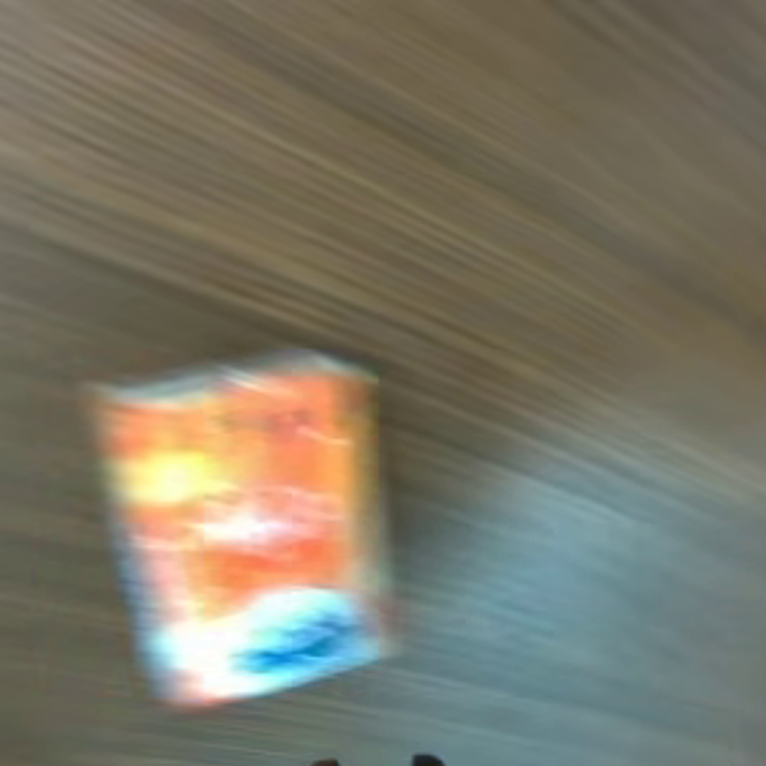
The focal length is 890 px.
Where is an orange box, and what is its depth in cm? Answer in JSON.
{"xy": [243, 532], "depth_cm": 19.6}
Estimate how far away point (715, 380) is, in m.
0.279
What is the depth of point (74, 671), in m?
0.214
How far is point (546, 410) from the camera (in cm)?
25.5
